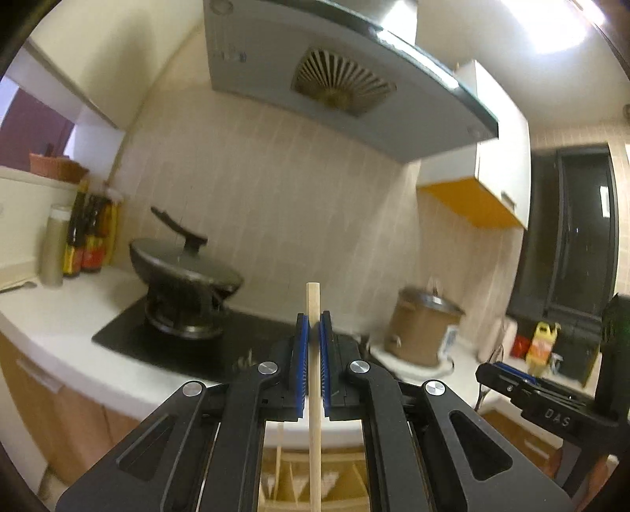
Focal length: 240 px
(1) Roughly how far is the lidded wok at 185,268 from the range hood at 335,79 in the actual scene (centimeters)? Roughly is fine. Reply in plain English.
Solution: Around 66 centimeters, point to point.
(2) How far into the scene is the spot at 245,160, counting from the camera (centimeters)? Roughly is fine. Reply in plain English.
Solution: Roughly 80 centimeters from the viewpoint.
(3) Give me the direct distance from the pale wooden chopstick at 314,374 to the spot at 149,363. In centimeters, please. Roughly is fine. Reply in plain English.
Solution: Looks like 37 centimeters.
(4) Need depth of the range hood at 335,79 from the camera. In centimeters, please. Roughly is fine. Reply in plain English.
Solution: 58 centimeters, roughly.
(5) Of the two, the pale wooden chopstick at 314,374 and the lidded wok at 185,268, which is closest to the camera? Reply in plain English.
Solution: The pale wooden chopstick is nearer.
